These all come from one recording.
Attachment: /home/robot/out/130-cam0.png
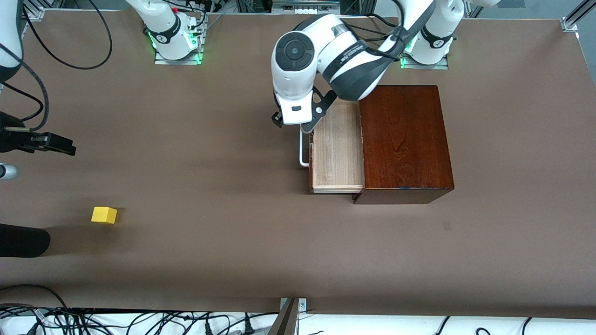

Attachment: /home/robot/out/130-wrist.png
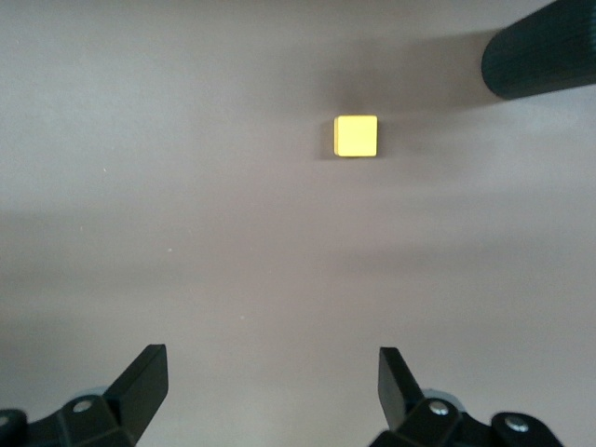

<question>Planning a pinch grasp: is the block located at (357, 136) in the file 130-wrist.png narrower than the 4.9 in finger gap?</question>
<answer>Yes.</answer>
